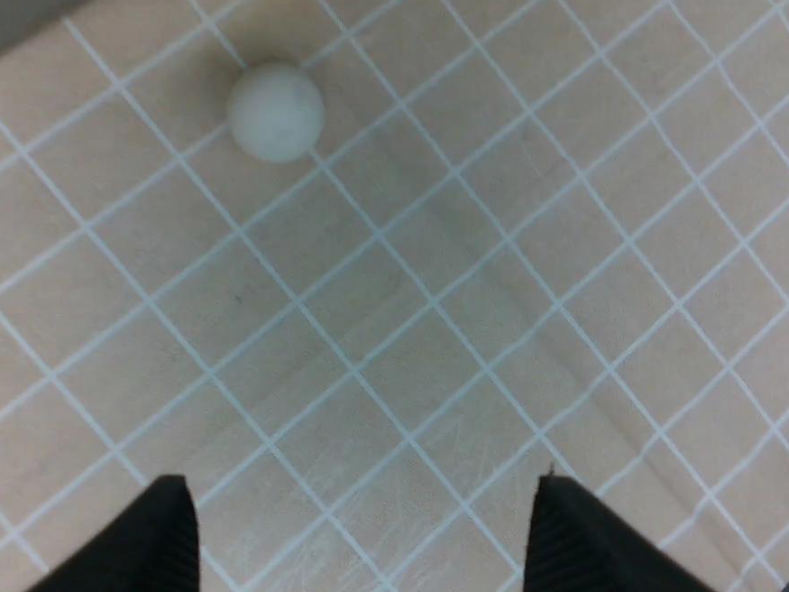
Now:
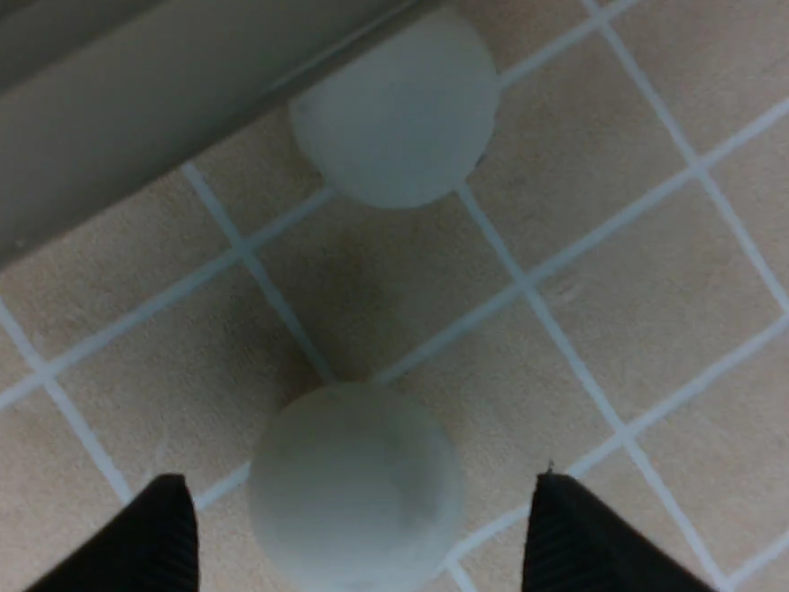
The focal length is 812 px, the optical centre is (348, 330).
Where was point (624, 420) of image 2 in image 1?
[401, 93]
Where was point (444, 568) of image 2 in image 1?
[321, 167]
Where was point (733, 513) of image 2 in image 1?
[458, 135]
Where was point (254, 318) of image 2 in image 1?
[213, 50]
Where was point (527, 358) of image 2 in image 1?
[351, 65]
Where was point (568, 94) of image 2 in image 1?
out of view
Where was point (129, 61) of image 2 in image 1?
out of view
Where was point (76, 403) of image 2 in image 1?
[130, 94]
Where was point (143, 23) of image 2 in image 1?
out of view
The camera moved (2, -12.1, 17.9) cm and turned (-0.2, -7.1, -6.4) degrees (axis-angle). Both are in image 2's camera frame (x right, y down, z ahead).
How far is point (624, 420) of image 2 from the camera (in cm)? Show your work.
Same point in image 1: (401, 93)
Lens distortion: small
Corrected for the turn = (401, 93) rotated by (0.2, 7.1, 6.4) degrees = (530, 99)
Parallax in y = 99 - 420 = -321 px
Pixels from centre = 99 - 330 = -231 px
Depth = (focal length * move down - pixels from centre * move ahead) / parallax = (812 * (-12.1) - (-231) * 17.9) / (-321) = (-9825.2 - (-4134.9)) / (-321) = -5690.3 / (-321) = 17.7 cm
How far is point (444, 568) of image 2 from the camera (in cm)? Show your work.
Same point in image 1: (321, 167)
Lens distortion: small
Corrected for the turn = (321, 167) rotated by (0.2, 7.1, 6.4) degrees = (440, 167)
Parallax in y = 167 - 568 = -401 px
Pixels from centre = 167 - 330 = -163 px
Depth = (focal length * move down - pixels from centre * move ahead) / parallax = (812 * (-12.1) - (-163) * 17.9) / (-401) = (-9825.2 - (-2917.7)) / (-401) = -6907.5 / (-401) = 17.2 cm
